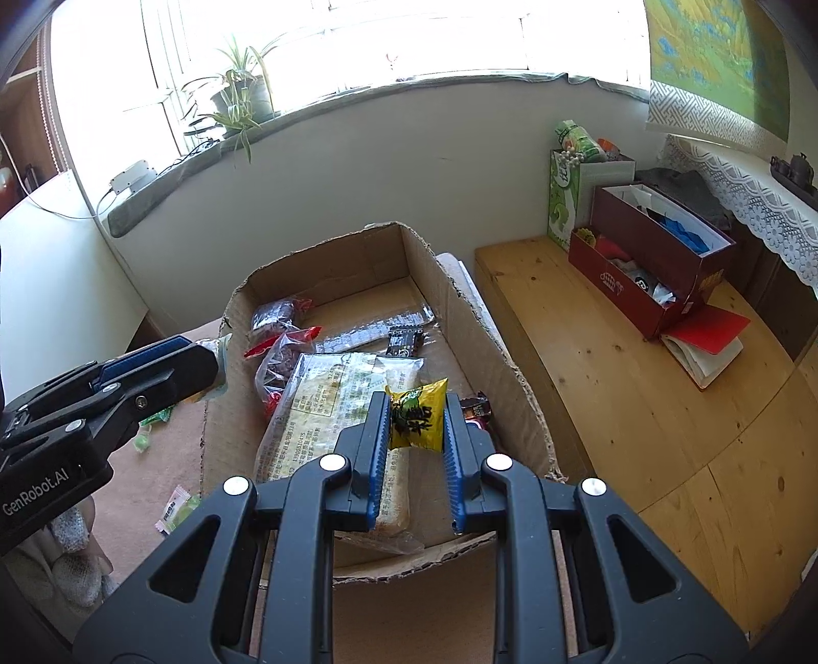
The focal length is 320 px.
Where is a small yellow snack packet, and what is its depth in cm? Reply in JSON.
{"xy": [417, 417], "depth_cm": 11.1}
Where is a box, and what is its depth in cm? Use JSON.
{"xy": [450, 286], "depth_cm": 20.3}
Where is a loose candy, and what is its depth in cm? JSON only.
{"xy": [177, 508], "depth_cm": 16.6}
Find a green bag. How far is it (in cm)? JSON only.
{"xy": [581, 140], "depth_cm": 52.5}
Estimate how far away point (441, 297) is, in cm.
22.9
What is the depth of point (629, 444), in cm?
36.3
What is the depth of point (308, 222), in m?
0.652
